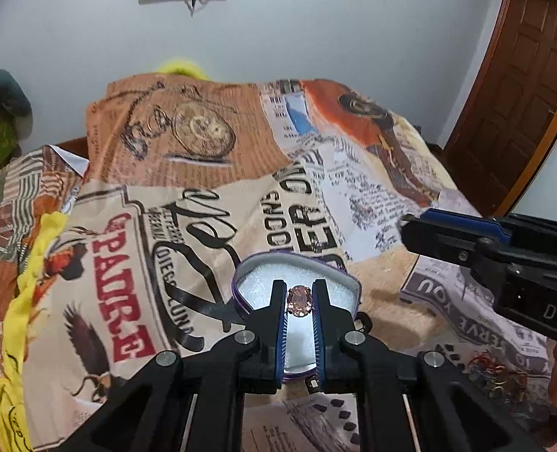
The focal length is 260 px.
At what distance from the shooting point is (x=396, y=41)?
113.7 centimetres

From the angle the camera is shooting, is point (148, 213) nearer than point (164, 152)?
Yes

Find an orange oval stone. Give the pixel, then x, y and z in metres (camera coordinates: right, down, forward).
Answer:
(300,300), at (0.011, 0.038, 0.127)

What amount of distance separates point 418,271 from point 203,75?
1.278 meters

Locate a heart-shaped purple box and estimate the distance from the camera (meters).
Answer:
(254,284), 0.200 meters

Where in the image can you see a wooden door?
[525, 92]

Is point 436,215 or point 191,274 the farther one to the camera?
point 191,274

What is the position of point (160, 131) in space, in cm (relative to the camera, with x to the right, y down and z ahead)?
(-20.5, -16.0, 38.5)

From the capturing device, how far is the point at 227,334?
18.9 centimetres

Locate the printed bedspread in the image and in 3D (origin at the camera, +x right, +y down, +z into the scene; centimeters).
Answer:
[199,154], at (-13.7, -12.2, 41.8)

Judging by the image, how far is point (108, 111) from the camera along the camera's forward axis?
35.4 cm

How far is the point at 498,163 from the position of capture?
4.333 ft

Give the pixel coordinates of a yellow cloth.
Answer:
(20, 309)

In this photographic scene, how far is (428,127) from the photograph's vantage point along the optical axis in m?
1.757

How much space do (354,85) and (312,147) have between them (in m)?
1.253

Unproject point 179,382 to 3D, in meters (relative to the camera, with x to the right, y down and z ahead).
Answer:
(-0.031, 0.047, 0.063)

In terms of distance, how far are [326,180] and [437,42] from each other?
175.6 centimetres

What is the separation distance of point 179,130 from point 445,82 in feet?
6.526

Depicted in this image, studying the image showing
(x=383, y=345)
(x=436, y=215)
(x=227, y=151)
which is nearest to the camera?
(x=383, y=345)

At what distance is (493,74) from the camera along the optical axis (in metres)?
1.149

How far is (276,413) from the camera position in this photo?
0.148m

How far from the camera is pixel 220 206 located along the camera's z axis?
1.015 ft
